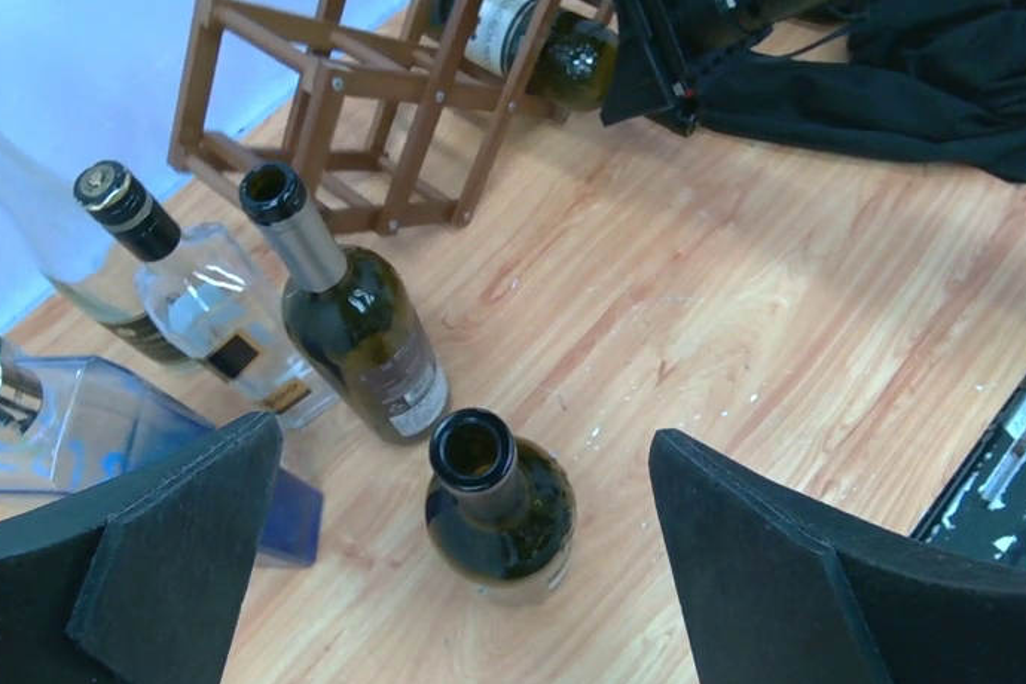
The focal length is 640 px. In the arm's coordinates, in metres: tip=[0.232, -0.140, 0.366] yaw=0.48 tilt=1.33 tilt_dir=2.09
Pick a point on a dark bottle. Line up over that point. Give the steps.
Dark bottle: pixel (498, 489)
Where the gripper would land: (519, 544)
Gap right in the image ≈ -0.001 m
Gap up in the image ≈ 0.005 m
Image right, in the arm's axes = (cos(yaw), sin(yaw)) = (cos(0.48), sin(0.48)) = (0.887, 0.462)
Image up, in the arm's axes = (-sin(yaw), cos(yaw)) = (-0.462, 0.887)
Move = gap right × image right + gap up × image up = -0.001 × (0.887, 0.462) + 0.005 × (-0.462, 0.887) = (-0.003, 0.004) m
Target = tip + move = (0.232, -0.140) + (-0.003, 0.004) = (0.229, -0.136) m
Distance to move = √((-0.003)² + 0.004²) = 0.005 m
Lined up already (within 0.02 m)? 0.005 < 0.02, so yes
